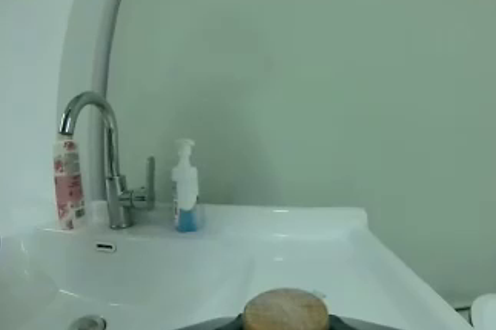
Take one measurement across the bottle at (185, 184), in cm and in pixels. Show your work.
Real size ≈ 16.6 cm
Edge pixels: (183, 138), (187, 230)
Size in pixels = √((187 − 183)² + (230 − 138)²) = 92 px
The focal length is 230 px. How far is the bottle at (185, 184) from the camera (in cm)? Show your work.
Depth = focal length × real size / size in pixels = 230 × 16.6 / 92 = 41.5 cm
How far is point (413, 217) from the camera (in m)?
0.60
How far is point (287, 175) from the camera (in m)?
0.60
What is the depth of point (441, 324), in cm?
18.4
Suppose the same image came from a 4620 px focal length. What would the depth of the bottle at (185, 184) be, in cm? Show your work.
Depth = focal length × real size / size in pixels = 4620 × 16.6 / 92 = 833.6 cm
